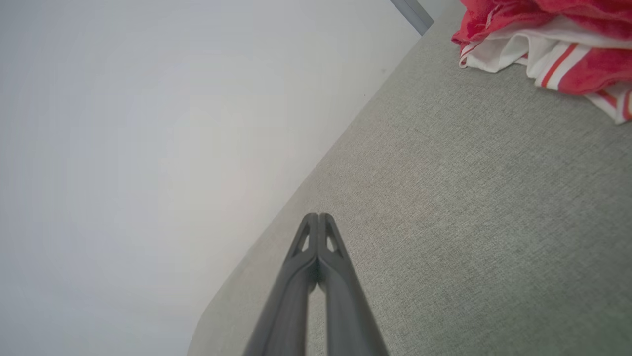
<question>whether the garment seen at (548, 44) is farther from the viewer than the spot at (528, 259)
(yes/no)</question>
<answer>Yes.</answer>
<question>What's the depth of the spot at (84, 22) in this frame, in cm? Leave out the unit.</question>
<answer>40.3</answer>
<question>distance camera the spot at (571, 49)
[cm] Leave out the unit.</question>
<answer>14.3</answer>
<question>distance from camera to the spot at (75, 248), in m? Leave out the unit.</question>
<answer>0.589</answer>
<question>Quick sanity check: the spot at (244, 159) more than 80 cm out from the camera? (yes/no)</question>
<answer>No.</answer>
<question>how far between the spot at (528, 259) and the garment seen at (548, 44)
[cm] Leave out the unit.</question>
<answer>14.2</answer>
